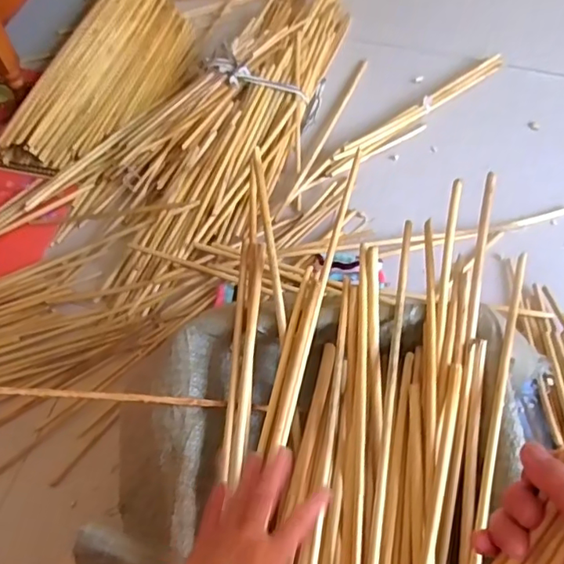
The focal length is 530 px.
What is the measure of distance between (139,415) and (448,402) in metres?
0.313

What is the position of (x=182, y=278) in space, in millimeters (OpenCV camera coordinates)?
(-171, -1, 925)

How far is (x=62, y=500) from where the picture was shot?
0.753 meters

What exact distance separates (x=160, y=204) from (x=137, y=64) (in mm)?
406

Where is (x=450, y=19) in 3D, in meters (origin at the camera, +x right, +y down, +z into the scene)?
(0.374, -0.574, 1.306)

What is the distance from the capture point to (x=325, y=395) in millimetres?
534

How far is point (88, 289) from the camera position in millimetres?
947

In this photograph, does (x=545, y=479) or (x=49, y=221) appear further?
(x=49, y=221)

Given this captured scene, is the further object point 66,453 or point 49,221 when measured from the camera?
point 49,221

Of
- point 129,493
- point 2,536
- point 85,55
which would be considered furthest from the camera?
point 85,55

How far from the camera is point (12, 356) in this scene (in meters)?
0.879

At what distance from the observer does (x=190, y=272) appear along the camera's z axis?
3.047 feet

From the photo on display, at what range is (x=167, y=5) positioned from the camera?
134.0 centimetres

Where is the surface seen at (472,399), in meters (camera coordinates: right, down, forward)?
(0.188, 0.117, 0.516)

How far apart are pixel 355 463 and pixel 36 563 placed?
531 millimetres

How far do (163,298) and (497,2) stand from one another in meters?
1.038

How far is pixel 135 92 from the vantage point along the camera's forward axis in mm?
1192

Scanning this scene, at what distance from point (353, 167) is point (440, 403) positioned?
25.50 inches

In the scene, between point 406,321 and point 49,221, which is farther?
point 49,221

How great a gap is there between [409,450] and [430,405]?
0.048m

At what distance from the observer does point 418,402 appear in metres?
0.521

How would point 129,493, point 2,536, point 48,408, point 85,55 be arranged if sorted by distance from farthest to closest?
point 85,55 → point 48,408 → point 2,536 → point 129,493

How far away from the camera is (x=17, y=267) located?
3.232 feet
